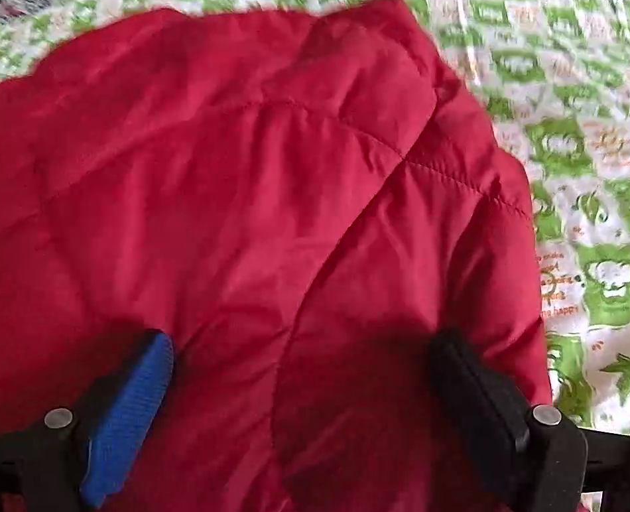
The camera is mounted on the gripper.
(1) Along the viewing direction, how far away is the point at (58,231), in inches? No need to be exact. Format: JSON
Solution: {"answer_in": 5}
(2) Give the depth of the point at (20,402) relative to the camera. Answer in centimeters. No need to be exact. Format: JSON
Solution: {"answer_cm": 10}
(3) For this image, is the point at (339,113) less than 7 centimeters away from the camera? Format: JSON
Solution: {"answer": false}
